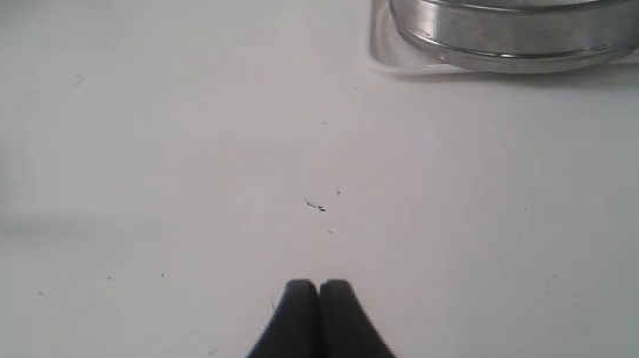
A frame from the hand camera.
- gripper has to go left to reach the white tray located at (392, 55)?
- nope
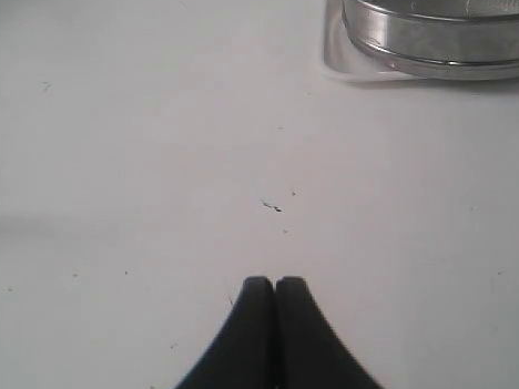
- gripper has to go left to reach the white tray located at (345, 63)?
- nope
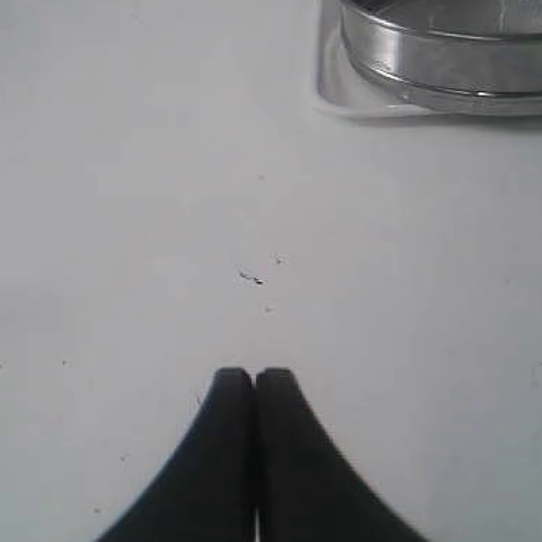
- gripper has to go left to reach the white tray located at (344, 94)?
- nope
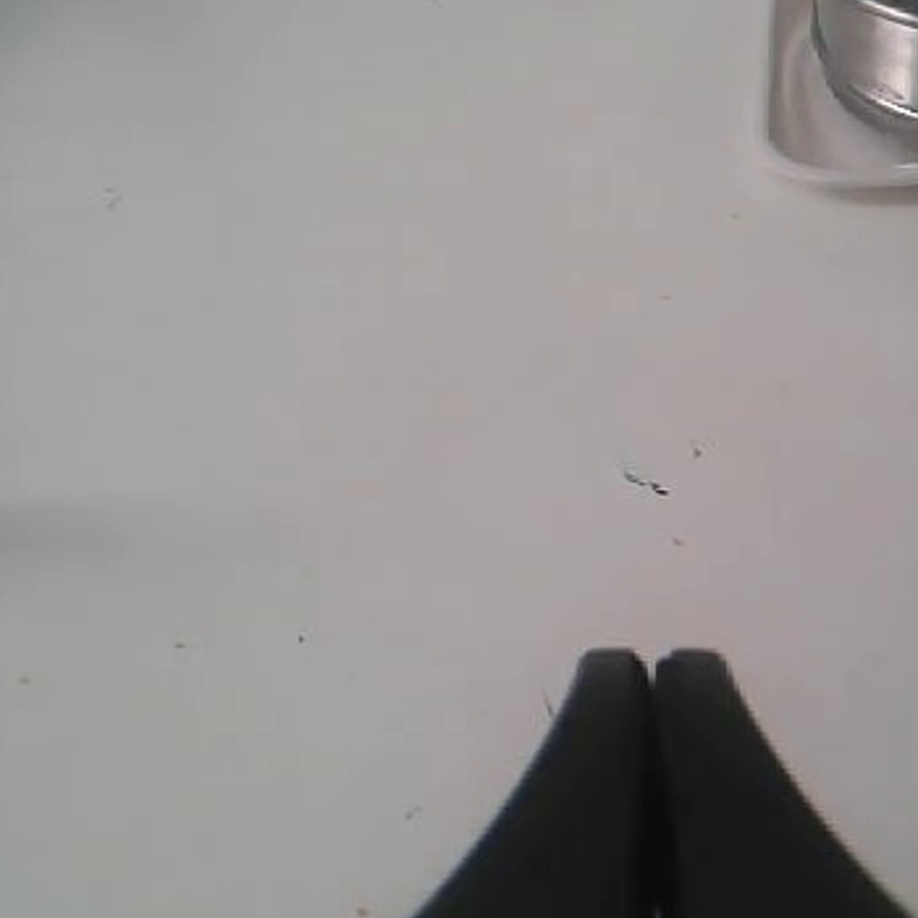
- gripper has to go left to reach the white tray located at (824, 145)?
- nope
